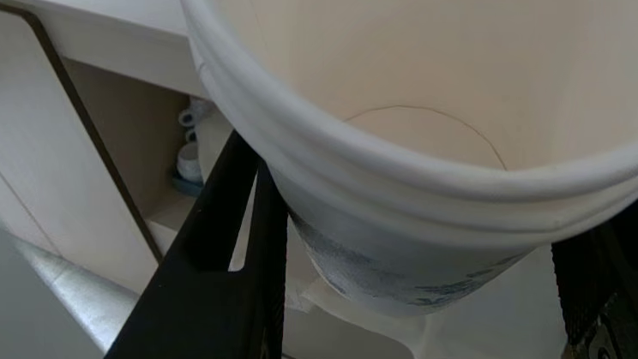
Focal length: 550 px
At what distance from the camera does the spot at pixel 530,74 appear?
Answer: ~12.9cm
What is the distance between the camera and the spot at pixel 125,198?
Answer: ~105.1cm
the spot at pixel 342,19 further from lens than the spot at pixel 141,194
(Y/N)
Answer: N
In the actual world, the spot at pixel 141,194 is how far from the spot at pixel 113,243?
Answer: ~23.2cm
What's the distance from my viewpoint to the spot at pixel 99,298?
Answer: ~147.6cm
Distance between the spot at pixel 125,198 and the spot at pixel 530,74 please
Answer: ~100.6cm
